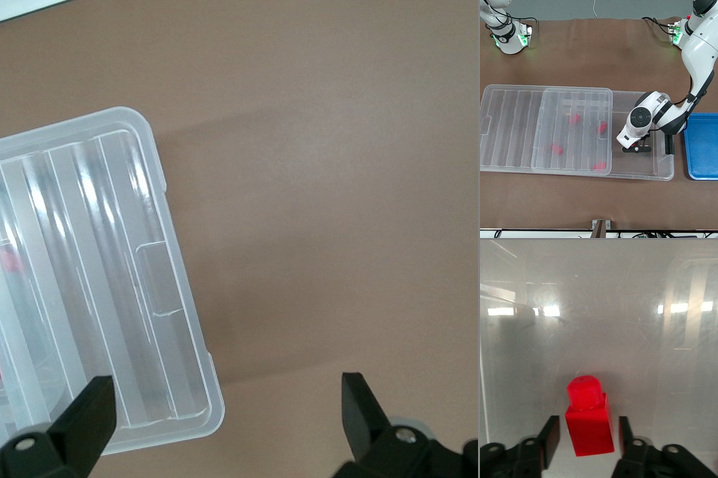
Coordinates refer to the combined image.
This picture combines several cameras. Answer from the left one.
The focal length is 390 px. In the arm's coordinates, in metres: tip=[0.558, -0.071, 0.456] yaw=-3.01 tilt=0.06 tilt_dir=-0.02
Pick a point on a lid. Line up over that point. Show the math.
Lid: pixel (63, 289)
Spot straight below the gripper: (262, 248)
Gap right in the image ≈ -0.258 m
Gap up in the image ≈ -0.037 m
Image right, in the arm's axes = (cos(yaw), sin(yaw)) = (cos(-3.01), sin(-3.01)) = (-0.991, -0.131)
Image up, in the arm's axes = (-sin(yaw), cos(yaw)) = (0.131, -0.991)
Move = gap right * image right + gap up * image up = -0.258 * (-0.991, -0.131) + (-0.037) * (0.131, -0.991) = (0.251, 0.070) m
Target = tip + move = (0.558, -0.071) + (0.251, 0.070) = (0.809, -0.001) m
Distance to move = sqrt(0.251^2 + 0.070^2) = 0.261 m
Lined up before the move (within 0.02 m)? 0.261 >= 0.02, so no
